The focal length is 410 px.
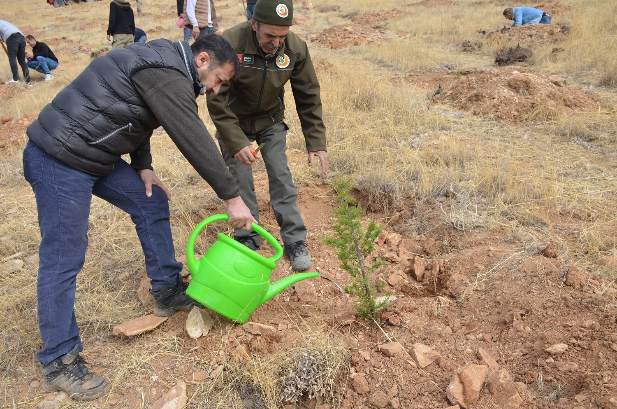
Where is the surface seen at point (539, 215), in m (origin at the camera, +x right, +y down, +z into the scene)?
(1.64, 0.08, 2.91)

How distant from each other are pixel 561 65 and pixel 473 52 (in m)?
2.17

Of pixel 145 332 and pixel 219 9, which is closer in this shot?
pixel 145 332

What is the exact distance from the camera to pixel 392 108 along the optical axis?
5023 mm

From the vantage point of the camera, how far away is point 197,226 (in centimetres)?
180

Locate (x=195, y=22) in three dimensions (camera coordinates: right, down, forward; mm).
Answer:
(-1768, -2831, 6383)

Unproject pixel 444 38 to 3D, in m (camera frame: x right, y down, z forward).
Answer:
(3.21, -3.90, 9.65)

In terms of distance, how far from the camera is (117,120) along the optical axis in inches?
67.7

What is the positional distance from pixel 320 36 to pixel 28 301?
10.6 metres

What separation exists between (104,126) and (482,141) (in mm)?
3842

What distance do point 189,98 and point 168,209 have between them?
28.2 inches

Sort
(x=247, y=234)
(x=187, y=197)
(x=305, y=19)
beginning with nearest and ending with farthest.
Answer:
(x=247, y=234)
(x=187, y=197)
(x=305, y=19)

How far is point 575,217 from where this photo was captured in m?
2.97

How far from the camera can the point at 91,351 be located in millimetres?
2119

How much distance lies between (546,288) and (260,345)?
60.6 inches

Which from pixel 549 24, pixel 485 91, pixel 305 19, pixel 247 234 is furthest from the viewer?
pixel 305 19

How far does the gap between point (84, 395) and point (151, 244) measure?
2.39 ft

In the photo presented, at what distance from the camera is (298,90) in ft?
9.23

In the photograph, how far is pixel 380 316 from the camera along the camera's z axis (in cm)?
218

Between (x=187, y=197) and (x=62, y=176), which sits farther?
(x=187, y=197)

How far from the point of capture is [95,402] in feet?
6.07

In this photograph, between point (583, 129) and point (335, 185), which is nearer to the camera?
point (335, 185)

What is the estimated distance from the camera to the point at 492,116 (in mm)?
4988
